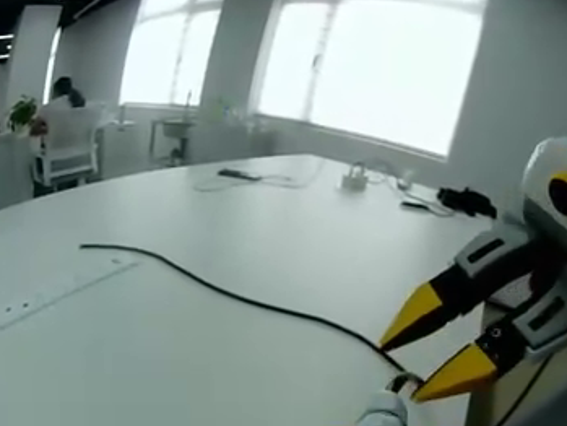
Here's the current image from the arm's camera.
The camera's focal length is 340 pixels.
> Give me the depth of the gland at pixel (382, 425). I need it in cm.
That's 9.4 cm.
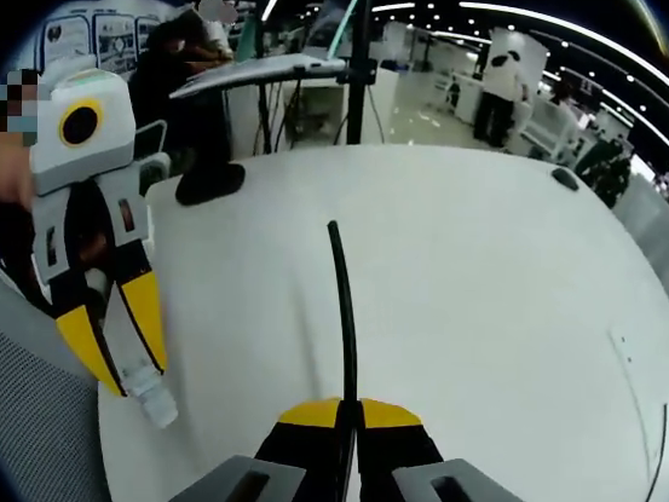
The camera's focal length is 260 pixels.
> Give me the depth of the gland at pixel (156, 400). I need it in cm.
That's 7.9 cm.
